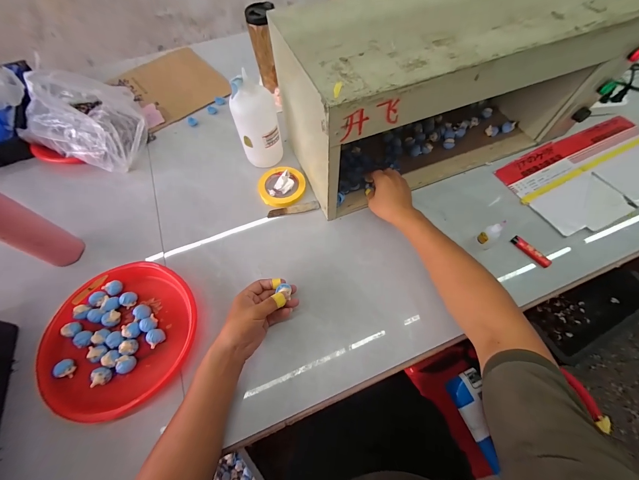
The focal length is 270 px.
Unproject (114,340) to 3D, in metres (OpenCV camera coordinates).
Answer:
(-0.355, 0.174, 0.464)

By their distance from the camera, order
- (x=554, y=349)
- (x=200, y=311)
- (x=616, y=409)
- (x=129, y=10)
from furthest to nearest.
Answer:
1. (x=129, y=10)
2. (x=616, y=409)
3. (x=554, y=349)
4. (x=200, y=311)

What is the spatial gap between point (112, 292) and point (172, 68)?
745 mm

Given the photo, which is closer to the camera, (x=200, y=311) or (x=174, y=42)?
(x=200, y=311)

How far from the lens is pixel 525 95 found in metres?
0.643

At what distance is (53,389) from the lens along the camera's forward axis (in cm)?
43.3

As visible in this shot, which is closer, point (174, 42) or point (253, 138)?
point (253, 138)

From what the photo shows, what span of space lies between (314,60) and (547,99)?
1.831 feet

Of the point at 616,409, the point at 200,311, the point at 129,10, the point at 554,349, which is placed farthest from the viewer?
the point at 129,10

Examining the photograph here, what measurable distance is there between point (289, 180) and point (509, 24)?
0.468 metres

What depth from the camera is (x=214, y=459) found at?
39.4 centimetres

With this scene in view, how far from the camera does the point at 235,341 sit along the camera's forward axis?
41.2 centimetres

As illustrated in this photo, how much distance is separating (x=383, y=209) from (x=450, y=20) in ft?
1.054

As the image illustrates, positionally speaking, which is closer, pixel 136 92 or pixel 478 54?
pixel 478 54

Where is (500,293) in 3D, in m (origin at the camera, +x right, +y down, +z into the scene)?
(0.265, 0.079, 0.393)

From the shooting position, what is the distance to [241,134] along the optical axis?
59.2 centimetres

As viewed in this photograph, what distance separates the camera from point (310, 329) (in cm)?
50.0

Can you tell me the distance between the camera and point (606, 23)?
1.403 ft

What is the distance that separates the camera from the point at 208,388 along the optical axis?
0.394 meters

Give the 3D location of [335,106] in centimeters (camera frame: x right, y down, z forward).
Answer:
(2.2, -17.9, 36.2)

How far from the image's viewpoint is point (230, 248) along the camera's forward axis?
1.886 feet

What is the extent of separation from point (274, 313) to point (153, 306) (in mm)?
236

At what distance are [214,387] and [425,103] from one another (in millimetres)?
529
